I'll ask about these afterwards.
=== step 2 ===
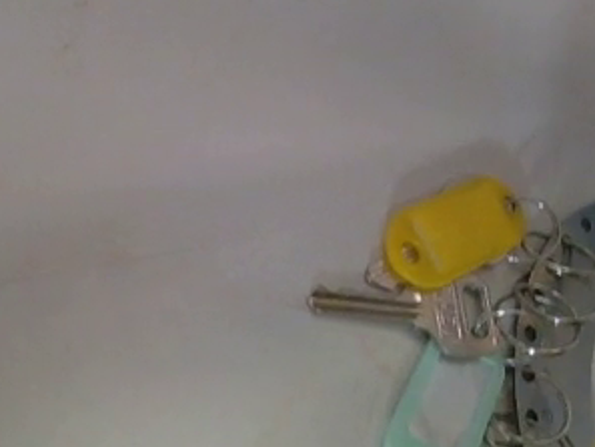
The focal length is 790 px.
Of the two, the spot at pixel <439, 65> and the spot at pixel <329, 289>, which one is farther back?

The spot at pixel <439, 65> is further.

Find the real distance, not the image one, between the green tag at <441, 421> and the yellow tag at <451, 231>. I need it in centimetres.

Close to 4.9 cm.

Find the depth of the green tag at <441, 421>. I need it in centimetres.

The green tag at <441, 421> sits about 19.1 cm away.

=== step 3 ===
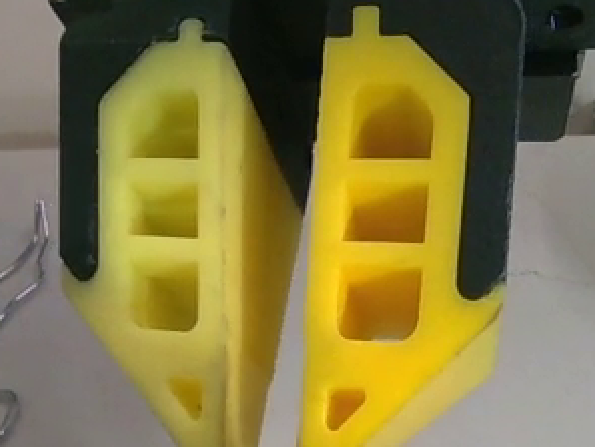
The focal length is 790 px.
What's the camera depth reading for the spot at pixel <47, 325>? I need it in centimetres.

Looks like 48.8 cm.

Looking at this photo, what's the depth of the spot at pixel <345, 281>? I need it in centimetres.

Estimated at 10.4 cm.

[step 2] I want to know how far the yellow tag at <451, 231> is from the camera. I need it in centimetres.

It's about 20.5 cm away.

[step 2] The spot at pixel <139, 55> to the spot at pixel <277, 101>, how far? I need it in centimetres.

~3.6 cm

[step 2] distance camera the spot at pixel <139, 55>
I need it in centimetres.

About 18.7 cm from the camera.

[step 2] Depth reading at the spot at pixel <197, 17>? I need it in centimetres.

19.9 cm.

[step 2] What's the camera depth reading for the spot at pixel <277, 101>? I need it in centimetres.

Looks like 20.1 cm.

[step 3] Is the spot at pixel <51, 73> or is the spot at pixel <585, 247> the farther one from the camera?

The spot at pixel <51, 73> is further.

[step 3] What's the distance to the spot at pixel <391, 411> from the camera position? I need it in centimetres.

Approximately 10.1 cm.

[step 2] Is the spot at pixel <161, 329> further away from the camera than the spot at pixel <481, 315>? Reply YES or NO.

NO.

